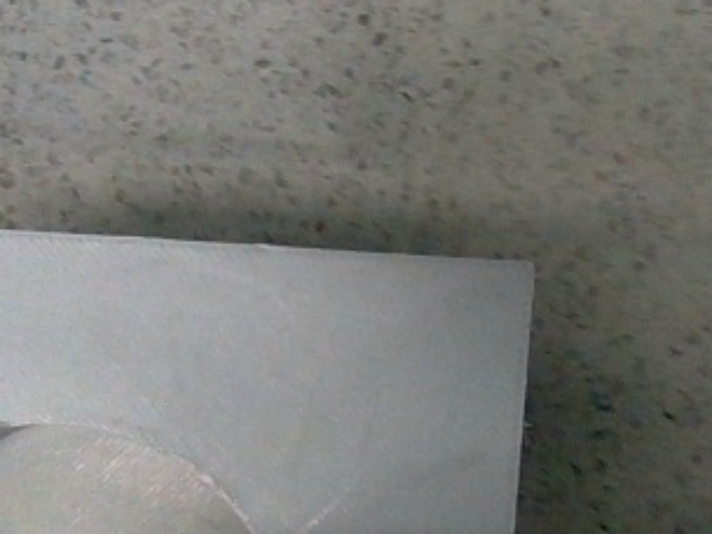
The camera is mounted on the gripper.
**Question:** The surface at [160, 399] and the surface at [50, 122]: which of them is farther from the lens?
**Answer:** the surface at [50, 122]

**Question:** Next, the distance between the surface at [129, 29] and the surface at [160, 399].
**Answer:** 123 mm

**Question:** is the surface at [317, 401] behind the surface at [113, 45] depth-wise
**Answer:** no

